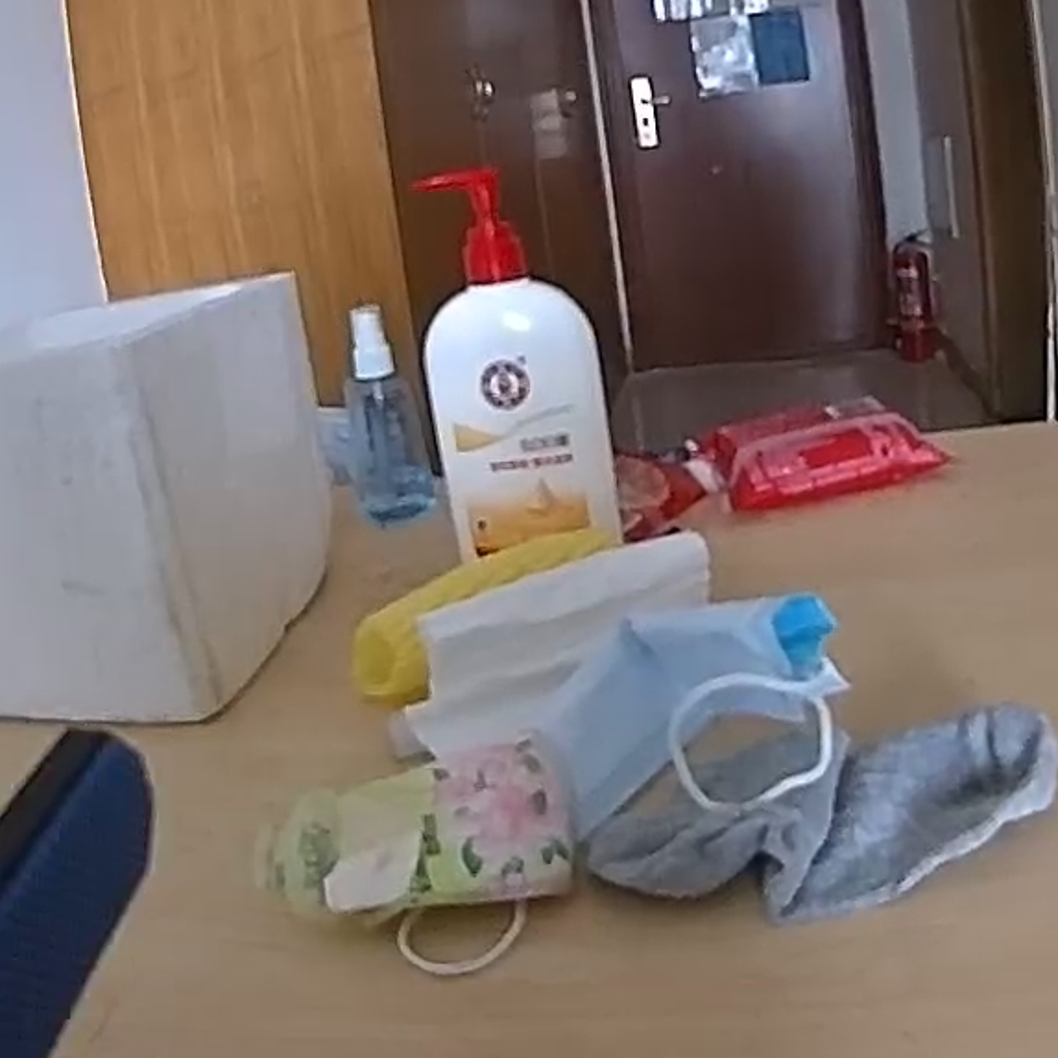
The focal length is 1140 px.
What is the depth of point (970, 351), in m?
3.524
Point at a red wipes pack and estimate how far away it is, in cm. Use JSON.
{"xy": [822, 453], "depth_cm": 59.7}
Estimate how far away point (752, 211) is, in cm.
420.7
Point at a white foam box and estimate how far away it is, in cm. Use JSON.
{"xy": [102, 499], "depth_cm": 40.6}
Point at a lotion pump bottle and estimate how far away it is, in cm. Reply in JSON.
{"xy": [517, 434], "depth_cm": 51.2}
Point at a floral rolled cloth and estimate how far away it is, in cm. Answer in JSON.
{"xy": [434, 831], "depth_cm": 30.1}
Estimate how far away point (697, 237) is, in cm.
425.0
